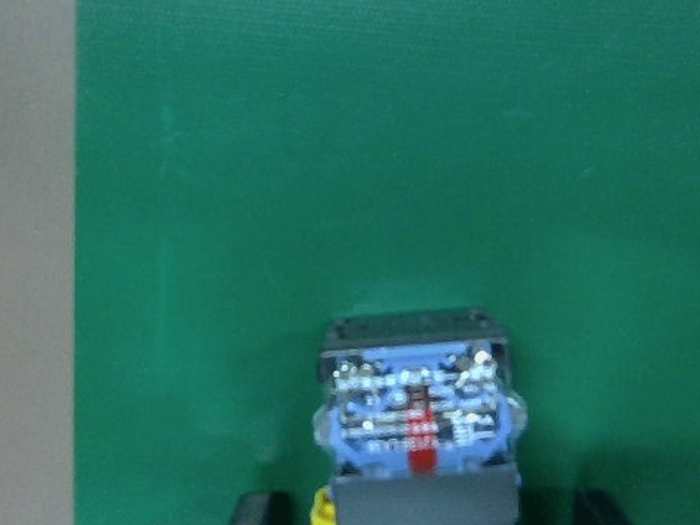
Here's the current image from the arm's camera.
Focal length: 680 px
**Question:** From this vantage point, how far off is the surface at (112, 106), in m? Digits only.
**Answer:** 0.133

**Question:** Between the surface at (63, 302) and the surface at (617, 226), which is further from where the shot was taken?
**Answer:** surface at (63, 302)

**Question:** Find the distance between the blue-ended button near (414, 426) and the camera. In m, please. Digits only.
**Answer:** 0.121

**Question:** Say the depth of the surface at (153, 52). In m, please. Digits only.
**Answer:** 0.131

**Question:** How far off is the surface at (640, 404) from the blue-ended button near (414, 426), in m? Digits only.
**Answer:** 0.050

**Question:** How far off is the surface at (134, 37) from whoever took this picture, in m? Digits only.
**Answer:** 0.131

**Question:** What's the distance between the surface at (617, 226) and the surface at (222, 100), in m? Digits only.
**Answer:** 0.081

